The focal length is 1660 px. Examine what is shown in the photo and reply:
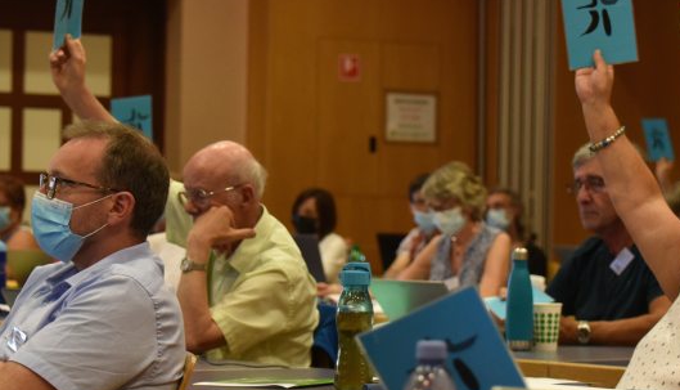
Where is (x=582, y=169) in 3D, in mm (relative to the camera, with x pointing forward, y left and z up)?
(5435, -790, 84)

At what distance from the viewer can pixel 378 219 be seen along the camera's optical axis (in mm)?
11306

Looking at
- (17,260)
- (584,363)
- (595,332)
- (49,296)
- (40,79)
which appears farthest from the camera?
(40,79)

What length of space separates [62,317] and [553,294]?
2.77 metres

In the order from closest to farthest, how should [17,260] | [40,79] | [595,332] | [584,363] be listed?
[584,363] → [595,332] → [17,260] → [40,79]

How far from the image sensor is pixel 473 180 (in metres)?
7.62

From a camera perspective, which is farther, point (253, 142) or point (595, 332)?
point (253, 142)

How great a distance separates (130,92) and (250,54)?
33.1 inches

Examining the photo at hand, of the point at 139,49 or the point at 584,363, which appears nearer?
the point at 584,363

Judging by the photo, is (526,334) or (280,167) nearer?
(526,334)

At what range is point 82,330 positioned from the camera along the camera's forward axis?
10.2 ft

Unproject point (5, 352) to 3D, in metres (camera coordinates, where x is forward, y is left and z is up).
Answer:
(3.34, 0.67, -0.32)

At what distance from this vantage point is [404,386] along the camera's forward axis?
6.39 ft

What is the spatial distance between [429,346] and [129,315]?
4.67 feet

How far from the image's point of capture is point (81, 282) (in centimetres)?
326

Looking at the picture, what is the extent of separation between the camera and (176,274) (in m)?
5.13

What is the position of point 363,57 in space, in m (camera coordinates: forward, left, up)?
(11.35, -0.16, 0.94)

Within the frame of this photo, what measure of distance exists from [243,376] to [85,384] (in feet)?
2.91

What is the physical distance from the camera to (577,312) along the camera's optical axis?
18.1 ft

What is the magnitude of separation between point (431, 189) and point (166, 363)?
14.5 ft

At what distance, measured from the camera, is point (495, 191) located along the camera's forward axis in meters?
10.1

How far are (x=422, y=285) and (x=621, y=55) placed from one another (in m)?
1.09

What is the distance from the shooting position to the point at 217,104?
36.3ft
